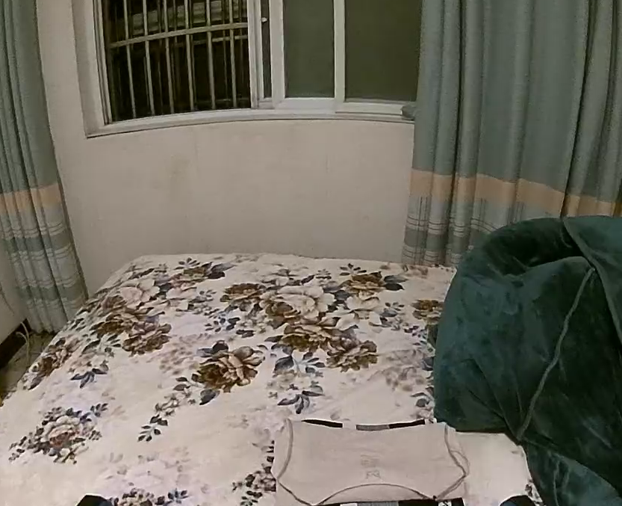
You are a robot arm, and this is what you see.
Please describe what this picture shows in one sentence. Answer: The picture shows a bedroom in which a folded pale garment and a bulky heap of plush fabric rest on a bed, with a curtained window behind it.
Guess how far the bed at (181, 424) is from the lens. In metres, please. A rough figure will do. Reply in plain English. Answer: Its depth is about 0.9 m.
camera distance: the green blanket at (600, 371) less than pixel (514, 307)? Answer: yes
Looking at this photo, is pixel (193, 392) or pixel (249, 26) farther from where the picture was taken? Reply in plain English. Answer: Looks like pixel (249, 26).
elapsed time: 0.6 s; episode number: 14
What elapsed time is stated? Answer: 0.6 s
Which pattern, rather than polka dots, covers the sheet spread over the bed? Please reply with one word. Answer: Floral
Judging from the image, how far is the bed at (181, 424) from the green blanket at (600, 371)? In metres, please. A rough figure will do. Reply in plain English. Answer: The distance is about 0.9 m.
